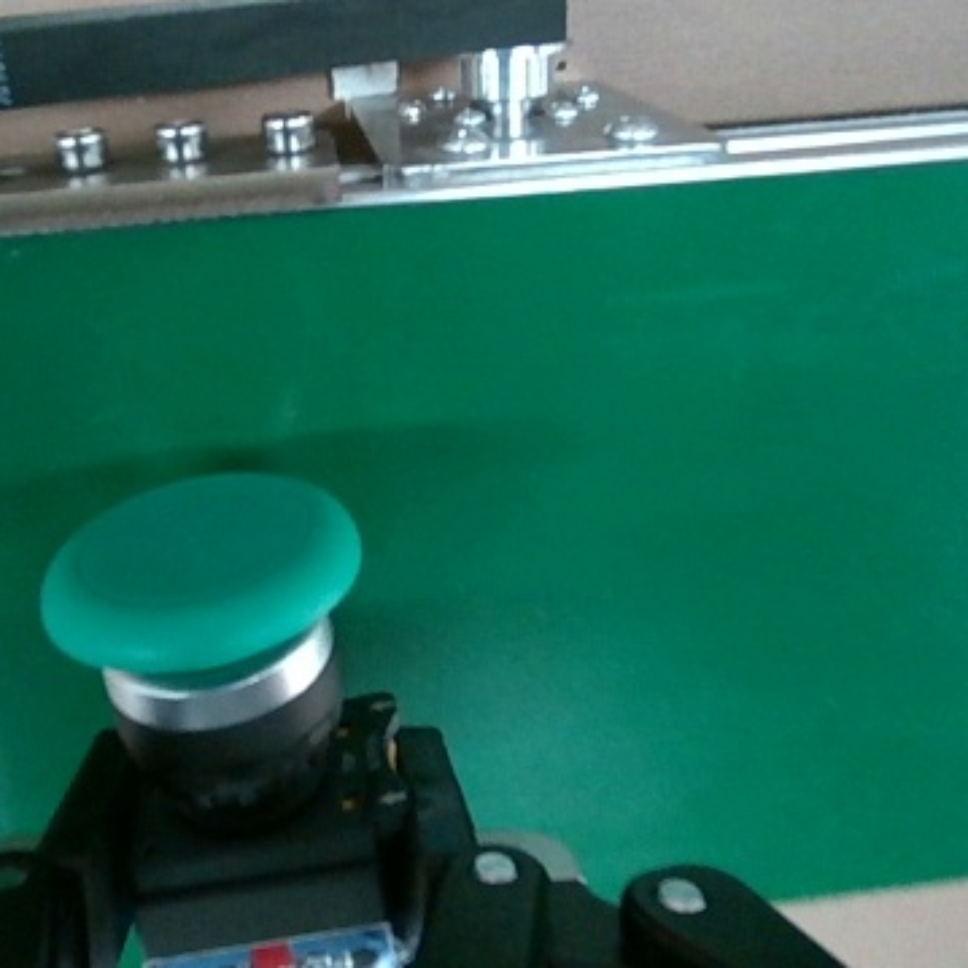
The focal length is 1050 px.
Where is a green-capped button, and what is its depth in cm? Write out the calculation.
Position in the image: (200, 575)
Edges: (47, 625), (352, 523)
Apparent span = sqrt((352 - 47)^2 + (625 - 523)^2) = 322 px
Real span ≈ 4.2 cm
Depth = focal length * real span / apparent span = 1050 * 4.2 / 322 = 13.7 cm
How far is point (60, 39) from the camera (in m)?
0.140
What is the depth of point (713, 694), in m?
0.184
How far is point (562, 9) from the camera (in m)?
0.167
